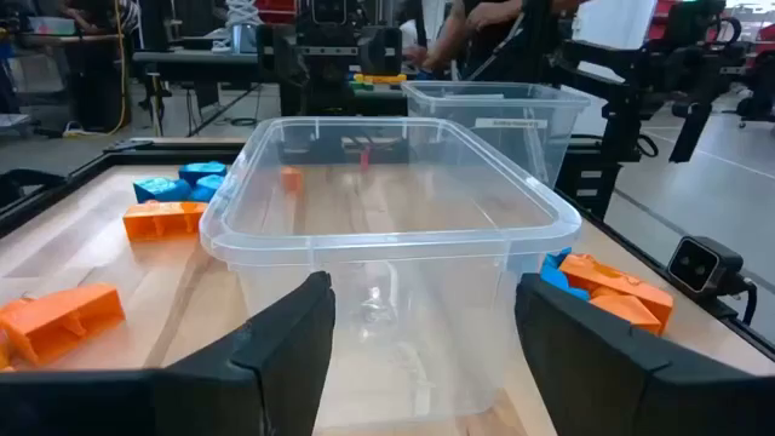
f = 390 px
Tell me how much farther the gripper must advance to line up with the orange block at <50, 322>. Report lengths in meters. 0.144m
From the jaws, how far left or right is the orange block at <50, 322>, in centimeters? left 25.9cm
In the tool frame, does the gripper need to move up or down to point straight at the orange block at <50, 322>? down
